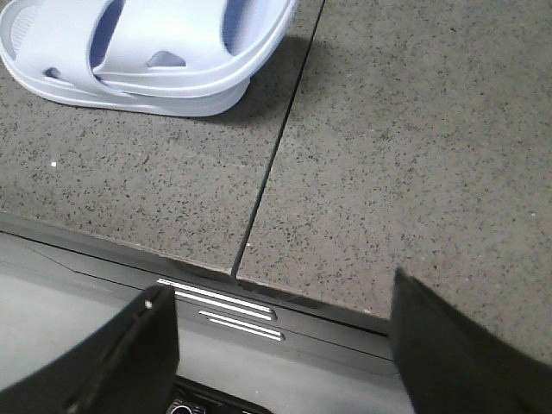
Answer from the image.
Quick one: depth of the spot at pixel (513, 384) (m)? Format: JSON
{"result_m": 0.066}
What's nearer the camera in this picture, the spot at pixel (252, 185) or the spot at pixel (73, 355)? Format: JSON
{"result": "spot at pixel (73, 355)"}
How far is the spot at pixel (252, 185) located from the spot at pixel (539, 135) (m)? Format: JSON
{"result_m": 0.231}
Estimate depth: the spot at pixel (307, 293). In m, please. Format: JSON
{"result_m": 0.300}
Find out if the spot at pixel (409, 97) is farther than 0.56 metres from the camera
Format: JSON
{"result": false}
